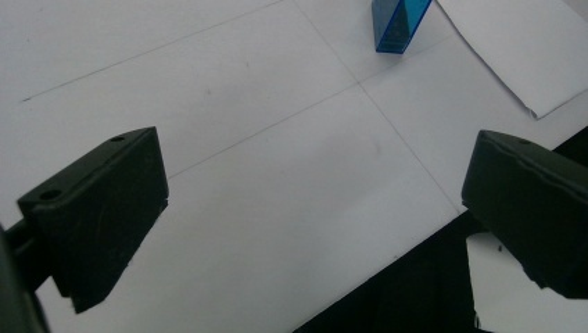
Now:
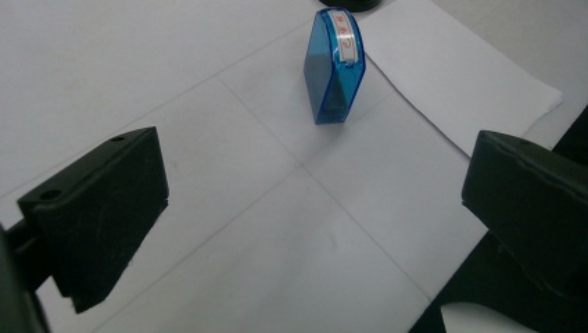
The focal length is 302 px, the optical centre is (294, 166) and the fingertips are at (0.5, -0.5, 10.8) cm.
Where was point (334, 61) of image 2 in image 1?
out of view
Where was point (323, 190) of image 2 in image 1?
[375, 106]
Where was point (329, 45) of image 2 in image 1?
out of view
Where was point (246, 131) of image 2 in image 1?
[312, 47]
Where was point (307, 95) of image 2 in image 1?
[371, 25]
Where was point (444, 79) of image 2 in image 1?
[509, 30]
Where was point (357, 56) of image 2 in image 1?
out of view
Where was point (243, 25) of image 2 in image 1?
out of view
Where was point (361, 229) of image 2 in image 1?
[404, 144]
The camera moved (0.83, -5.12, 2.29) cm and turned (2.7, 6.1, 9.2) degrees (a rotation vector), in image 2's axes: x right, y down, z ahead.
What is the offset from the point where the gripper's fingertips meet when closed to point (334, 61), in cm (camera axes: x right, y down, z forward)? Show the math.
In image 1: out of view, so can't triangulate
Estimated depth ≈ 16.1 cm
Right of the camera = (x - centre x) × depth / focal length = (334 - 294) × 16.1 / 302 = 2.1 cm
Down from the camera = (y - centre y) × depth / focal length = (61 - 166) × 16.1 / 302 = -5.6 cm
Offset = (right, down, depth) - fingertips = (2.1, -5.6, 16.1) - (0.5, -0.5, 10.8) = (1.6, -5.1, 5.3) cm
Between the fingers? no
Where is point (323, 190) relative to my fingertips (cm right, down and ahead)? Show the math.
In image 1: (375, 106)
Lens distortion: small
With the camera's turn undone = (375, 106) rotated by (-2.7, -6.1, -9.2) degrees = (332, 112)
Parallax in y = 112 - 190 = -78 px
Pixels from centre = 112 - 166 = -54 px
Depth = (focal length × move down - pixels from centre × move ahead) / parallax = (302 × (-5.12) - (-54) × 2.29) / (-78) = (-1546.24 - (-123.66)) / (-78) = -1422.58 / (-78) = 18.2 cm
Right of the camera = (x - centre x) × depth / focal length = (323 - 294) × 18.2 / 302 = 1.7 cm
Down from the camera = (y - centre y) × depth / focal length = (190 - 166) × 18.2 / 302 = 1.4 cm
Offset = (right, down, depth) - fingertips = (1.7, 1.4, 18.2) - (0.5, -0.5, 10.8) = (1.2, 1.9, 7.4) cm
Between the fingers? no
